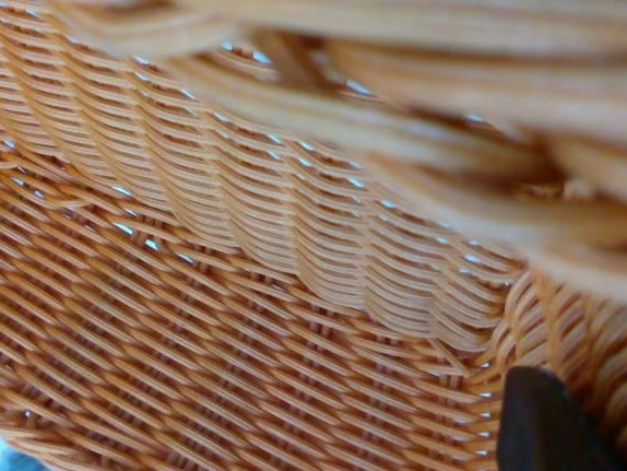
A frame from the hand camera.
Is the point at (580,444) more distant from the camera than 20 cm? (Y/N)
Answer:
N
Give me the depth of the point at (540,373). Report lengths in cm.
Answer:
11.9 cm
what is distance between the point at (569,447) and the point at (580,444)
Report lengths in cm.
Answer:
0.2 cm
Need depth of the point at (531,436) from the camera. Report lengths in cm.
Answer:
10.0 cm
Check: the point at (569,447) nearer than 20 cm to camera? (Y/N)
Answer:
Y
